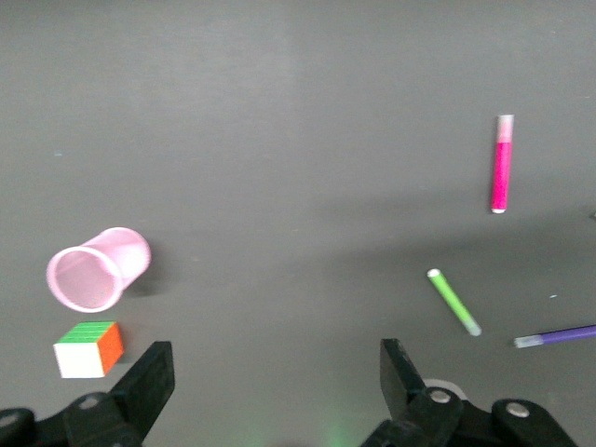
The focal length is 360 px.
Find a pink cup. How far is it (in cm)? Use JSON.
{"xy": [88, 275], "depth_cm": 50.6}
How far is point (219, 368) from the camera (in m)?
0.60
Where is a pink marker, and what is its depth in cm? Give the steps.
Pixel: (506, 120)
Endpoints: (499, 213), (506, 115)
Size in pixels = √((506 − 499)² + (213 − 115)²) = 98 px
Actual size ≈ 13.1 cm
Distance from the camera = focal length × actual size ÷ size in pixels = 360 × 13.1 ÷ 98 = 48.1 cm
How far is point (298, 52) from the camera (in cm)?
45.8
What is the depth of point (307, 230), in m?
0.53
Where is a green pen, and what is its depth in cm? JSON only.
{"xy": [438, 278], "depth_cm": 53.0}
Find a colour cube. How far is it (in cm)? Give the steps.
Pixel: (89, 349)
Endpoints: (87, 322), (90, 377)
Size in pixels = √((90 − 87)² + (377 − 322)²) = 55 px
Actual size ≈ 8.4 cm
Distance from the camera = focal length × actual size ÷ size in pixels = 360 × 8.4 ÷ 55 = 55.0 cm
